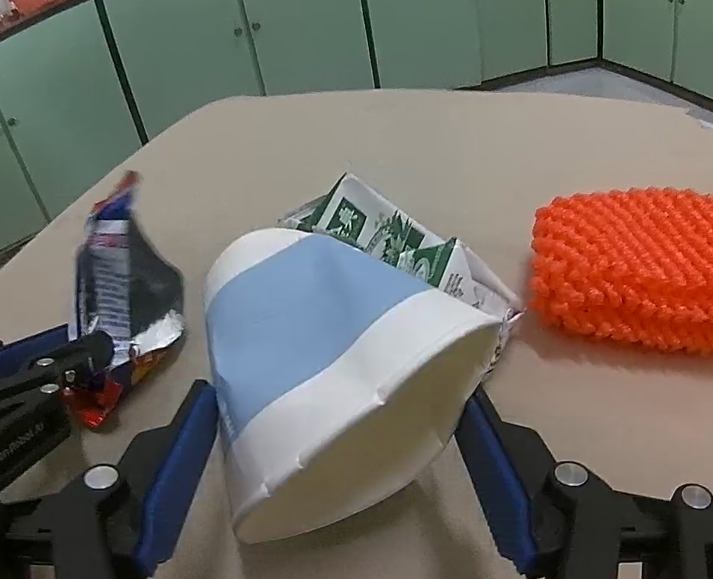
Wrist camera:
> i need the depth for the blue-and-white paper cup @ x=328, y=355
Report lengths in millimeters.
100 millimeters.
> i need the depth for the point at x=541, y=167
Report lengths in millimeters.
277 millimeters.
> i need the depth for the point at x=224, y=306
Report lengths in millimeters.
120 millimeters.
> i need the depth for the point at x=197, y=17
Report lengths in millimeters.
1200 millimeters.
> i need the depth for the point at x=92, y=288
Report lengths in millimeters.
175 millimeters.
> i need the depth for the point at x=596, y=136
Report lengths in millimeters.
302 millimeters.
